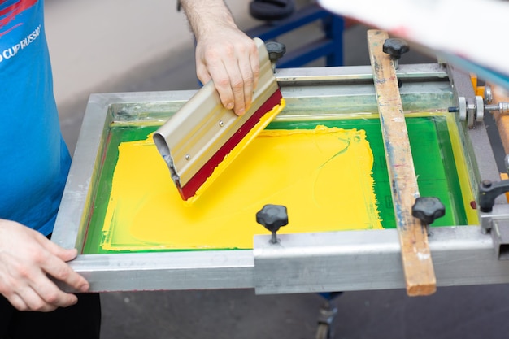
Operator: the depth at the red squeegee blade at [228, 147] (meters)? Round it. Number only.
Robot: 1.63
